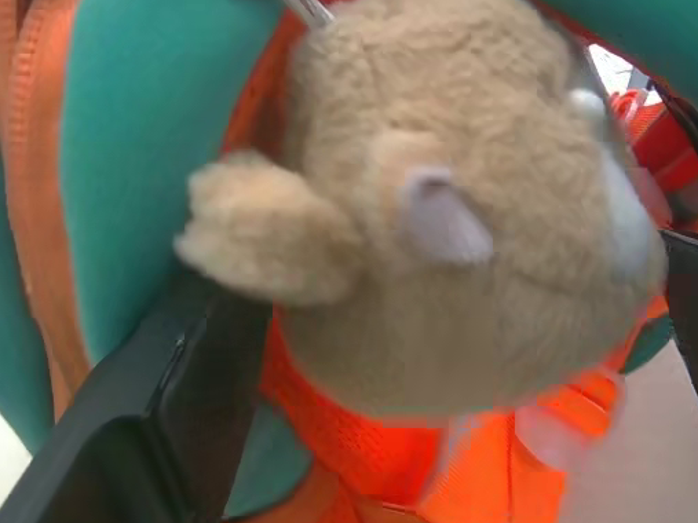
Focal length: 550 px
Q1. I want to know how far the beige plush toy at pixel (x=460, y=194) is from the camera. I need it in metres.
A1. 0.071 m.

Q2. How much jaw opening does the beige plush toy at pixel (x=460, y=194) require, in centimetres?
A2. 6.4 cm.

